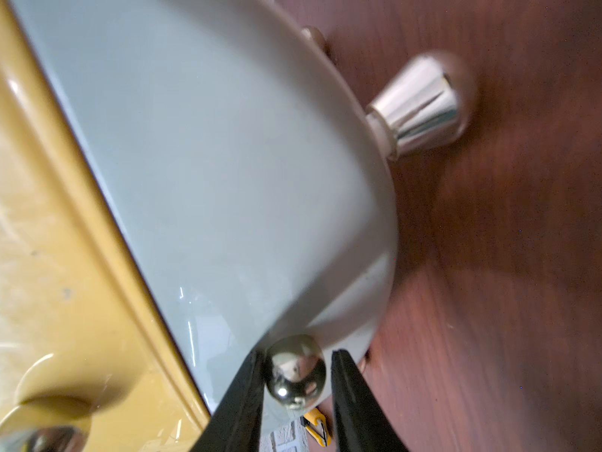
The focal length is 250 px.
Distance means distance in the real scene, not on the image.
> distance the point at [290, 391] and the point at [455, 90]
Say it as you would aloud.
four inches
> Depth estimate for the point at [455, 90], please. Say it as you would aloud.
three inches
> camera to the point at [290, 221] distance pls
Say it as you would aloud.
three inches
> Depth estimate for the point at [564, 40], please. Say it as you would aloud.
two inches
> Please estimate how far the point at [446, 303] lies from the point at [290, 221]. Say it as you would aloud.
three inches
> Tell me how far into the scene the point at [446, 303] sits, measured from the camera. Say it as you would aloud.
four inches
